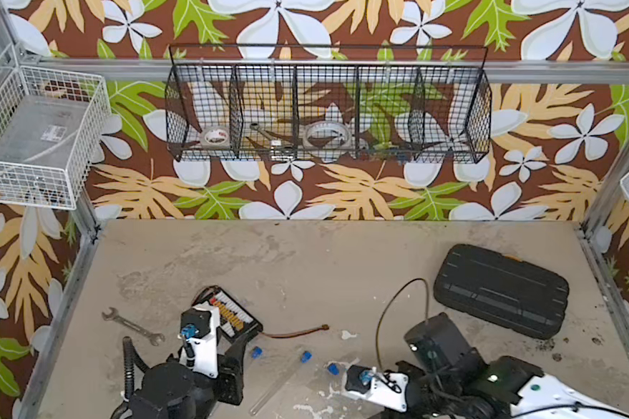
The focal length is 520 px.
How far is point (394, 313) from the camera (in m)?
1.069
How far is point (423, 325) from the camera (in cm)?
68.8
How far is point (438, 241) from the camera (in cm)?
120.7
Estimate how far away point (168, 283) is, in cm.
112.6
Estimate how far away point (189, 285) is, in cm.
111.9
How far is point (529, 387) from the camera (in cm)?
58.0
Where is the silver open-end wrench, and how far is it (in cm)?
(153, 337), 103.1 cm
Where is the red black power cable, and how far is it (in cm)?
(326, 326), 104.8 cm
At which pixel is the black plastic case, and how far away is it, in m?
(475, 282), 1.050 m
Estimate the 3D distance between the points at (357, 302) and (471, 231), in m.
0.350
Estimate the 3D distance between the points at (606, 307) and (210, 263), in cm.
85.5
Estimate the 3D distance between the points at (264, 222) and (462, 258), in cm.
46.8
